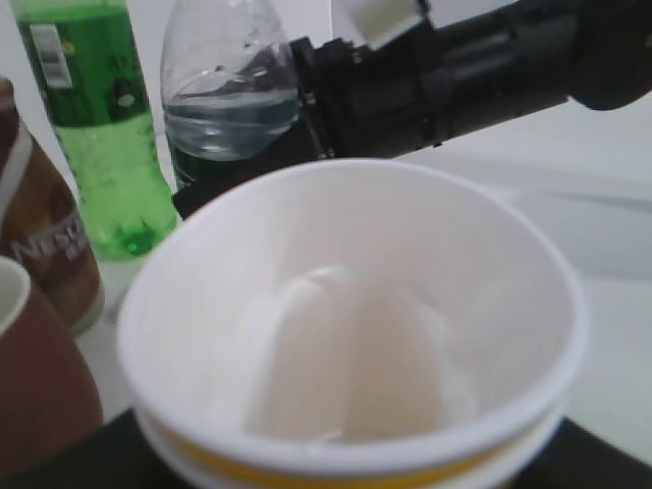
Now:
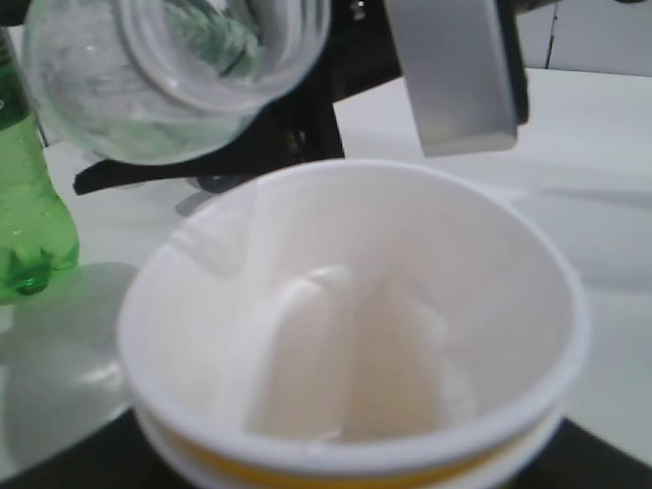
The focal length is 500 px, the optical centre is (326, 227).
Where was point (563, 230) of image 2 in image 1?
[595, 232]
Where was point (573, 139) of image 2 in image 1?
[615, 154]
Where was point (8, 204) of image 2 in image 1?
[128, 180]
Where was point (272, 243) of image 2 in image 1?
moved
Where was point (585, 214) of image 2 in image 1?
[617, 219]
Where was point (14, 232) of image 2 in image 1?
[130, 203]
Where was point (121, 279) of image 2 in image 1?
hidden
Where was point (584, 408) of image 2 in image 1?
[593, 369]
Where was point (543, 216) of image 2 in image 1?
[577, 219]
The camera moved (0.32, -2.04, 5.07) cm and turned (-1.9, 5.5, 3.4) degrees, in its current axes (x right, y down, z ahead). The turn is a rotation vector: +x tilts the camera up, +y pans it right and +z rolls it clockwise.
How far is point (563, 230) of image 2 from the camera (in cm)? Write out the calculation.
Match in image 1: (595, 232)
Lens distortion: small
Without the rotation = (595, 232) rotated by (1.9, -5.5, -3.4) degrees = (536, 202)
Shift in y = 202 - 230 = -28 px
Pixels from centre = 202 - 227 = -25 px
Depth = (focal length × move down - pixels from centre × move ahead) / shift = (500 × (-2.04) - (-25) × 5.07) / (-28) = (-1020 - (-126.75)) / (-28) = -893.25 / (-28) = 31.9 cm
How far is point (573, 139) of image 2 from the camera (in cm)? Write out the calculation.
Match in image 1: (615, 154)
Lens distortion: small
Without the rotation = (615, 154) rotated by (1.9, -5.5, -3.4) degrees = (551, 126)
Shift in x = 551 - 573 = -22 px
Pixels from centre = 551 - 326 = 225 px
Depth = (focal length × move right - pixels from centre × move ahead) / shift = (500 × 0.32 - 225 × 5.07) / (-22) = (160 - 1140.75) / (-22) = -980.75 / (-22) = 44.6 cm
